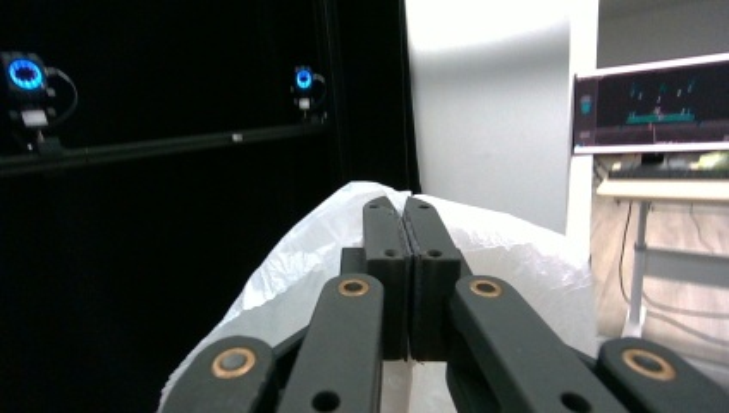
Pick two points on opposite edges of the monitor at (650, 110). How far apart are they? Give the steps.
Physical size ~ 34.7 cm
Edges: (649, 63), (652, 151)
Size in the image = sqrt((652 - 649)**2 + (151 - 63)**2) = 88 px
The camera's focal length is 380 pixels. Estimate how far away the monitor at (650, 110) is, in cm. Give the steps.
Depth = focal length * physical size / size in the image = 380 * 34.7 / 88 = 149.8 cm
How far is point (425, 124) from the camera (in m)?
1.984
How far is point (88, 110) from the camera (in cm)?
100.5
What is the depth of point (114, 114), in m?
1.050
